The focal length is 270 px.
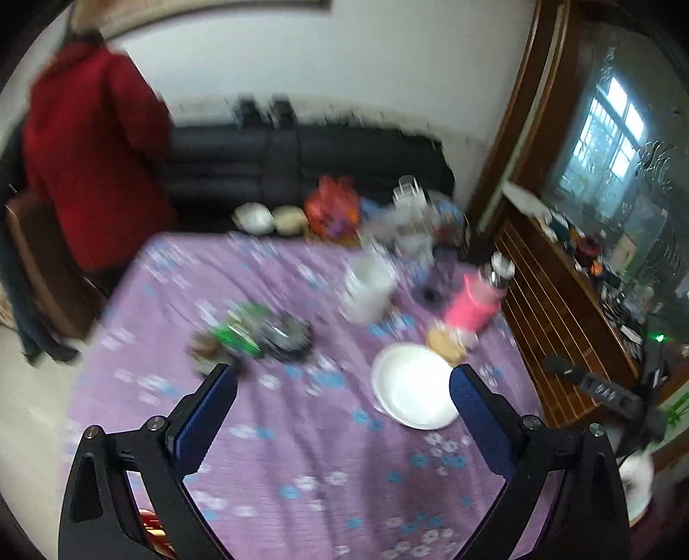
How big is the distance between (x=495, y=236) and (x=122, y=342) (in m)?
1.562

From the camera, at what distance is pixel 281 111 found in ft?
3.679

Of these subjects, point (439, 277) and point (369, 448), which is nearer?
point (369, 448)

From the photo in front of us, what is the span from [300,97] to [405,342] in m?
1.373

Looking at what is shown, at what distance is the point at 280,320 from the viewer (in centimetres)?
40.1

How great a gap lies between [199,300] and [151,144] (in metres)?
0.443

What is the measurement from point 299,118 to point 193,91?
0.657 m

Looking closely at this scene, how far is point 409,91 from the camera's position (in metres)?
1.168

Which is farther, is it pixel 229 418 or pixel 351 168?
pixel 351 168

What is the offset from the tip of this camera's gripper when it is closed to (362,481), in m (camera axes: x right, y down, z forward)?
(0.027, 0.232, 0.170)

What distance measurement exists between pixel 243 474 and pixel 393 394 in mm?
257

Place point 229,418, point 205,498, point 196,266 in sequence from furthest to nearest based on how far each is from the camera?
point 196,266
point 229,418
point 205,498

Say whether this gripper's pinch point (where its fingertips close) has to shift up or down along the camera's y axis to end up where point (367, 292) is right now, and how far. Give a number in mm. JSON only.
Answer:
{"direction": "up", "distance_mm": 31}

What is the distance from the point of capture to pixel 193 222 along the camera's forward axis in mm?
1141

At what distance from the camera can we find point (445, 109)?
1.242 m

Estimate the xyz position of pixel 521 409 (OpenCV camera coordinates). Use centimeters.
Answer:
(34.8, 23.4, 39.3)

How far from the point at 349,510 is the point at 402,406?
0.182 metres

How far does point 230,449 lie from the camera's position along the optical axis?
29.6cm

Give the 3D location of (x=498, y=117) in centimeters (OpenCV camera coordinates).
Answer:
(102.0, -113.8, 124.7)

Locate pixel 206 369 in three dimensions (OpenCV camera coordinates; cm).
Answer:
(-19.2, 11.1, 32.2)

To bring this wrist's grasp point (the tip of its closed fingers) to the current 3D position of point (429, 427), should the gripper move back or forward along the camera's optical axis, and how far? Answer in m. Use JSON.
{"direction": "forward", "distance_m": 0.194}

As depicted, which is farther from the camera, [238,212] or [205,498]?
[238,212]

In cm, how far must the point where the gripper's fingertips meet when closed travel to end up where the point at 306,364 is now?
30.4

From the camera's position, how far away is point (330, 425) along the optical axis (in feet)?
1.153

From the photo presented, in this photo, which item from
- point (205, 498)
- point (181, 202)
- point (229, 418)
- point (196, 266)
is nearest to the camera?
point (205, 498)

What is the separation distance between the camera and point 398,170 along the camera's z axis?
1.294 metres

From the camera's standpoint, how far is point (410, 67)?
1.054 m
